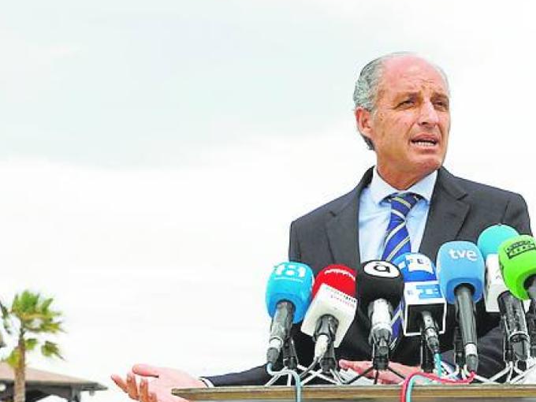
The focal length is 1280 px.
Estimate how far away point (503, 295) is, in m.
2.64
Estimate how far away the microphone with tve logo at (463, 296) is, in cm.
263.1
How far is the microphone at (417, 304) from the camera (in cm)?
258.0
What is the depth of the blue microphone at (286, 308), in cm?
264.6
